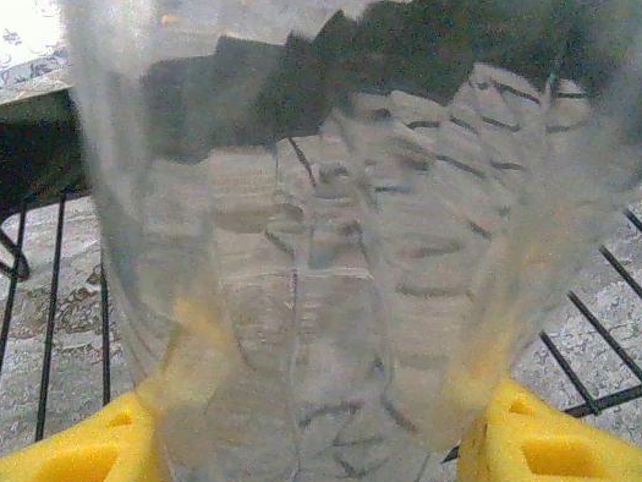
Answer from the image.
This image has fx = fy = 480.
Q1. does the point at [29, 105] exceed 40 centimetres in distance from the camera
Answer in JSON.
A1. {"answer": false}

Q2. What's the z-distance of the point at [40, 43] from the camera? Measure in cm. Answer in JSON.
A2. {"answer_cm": 35.5}

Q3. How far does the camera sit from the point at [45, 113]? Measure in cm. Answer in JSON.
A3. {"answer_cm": 19.1}

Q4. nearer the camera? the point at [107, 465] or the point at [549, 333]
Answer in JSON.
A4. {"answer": "point at [107, 465]"}

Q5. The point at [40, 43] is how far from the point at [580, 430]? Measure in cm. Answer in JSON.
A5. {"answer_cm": 41.8}

